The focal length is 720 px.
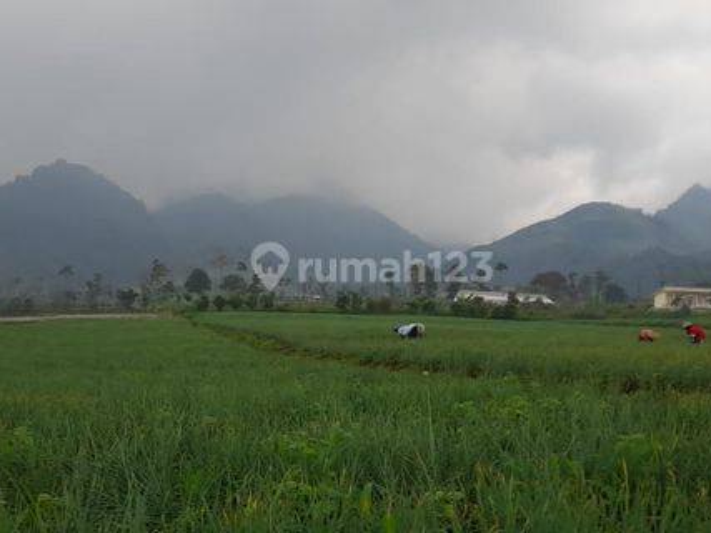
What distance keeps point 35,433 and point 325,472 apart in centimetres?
225

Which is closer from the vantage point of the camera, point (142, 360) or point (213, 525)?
point (213, 525)

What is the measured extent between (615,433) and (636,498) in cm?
134

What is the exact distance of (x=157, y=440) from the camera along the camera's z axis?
427 cm

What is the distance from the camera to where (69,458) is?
4008 mm

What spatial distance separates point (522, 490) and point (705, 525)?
0.75m

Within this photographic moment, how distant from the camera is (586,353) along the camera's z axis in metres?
13.5

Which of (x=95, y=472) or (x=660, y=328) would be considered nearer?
(x=95, y=472)

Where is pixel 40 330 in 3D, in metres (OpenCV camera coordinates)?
(-17.83, 3.65, 41.41)

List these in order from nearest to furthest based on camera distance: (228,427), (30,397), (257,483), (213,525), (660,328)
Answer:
(213,525) → (257,483) → (228,427) → (30,397) → (660,328)

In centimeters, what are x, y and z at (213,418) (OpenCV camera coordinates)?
(-96, 104, 496)

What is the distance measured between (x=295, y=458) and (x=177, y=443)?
0.80m

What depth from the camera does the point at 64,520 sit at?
2862 mm

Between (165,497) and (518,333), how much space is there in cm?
2602

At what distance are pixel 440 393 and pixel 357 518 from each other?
13.4 ft

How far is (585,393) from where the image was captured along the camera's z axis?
677 cm

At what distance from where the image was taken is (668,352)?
13621 mm

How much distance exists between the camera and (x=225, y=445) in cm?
410

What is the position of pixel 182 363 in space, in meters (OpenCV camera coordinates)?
(-3.72, 2.10, 15.63)

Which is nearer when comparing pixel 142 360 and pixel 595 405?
pixel 595 405

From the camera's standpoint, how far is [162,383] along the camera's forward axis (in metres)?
9.75

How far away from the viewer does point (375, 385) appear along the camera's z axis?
320 inches

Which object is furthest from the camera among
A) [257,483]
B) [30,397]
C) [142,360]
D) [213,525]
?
[142,360]
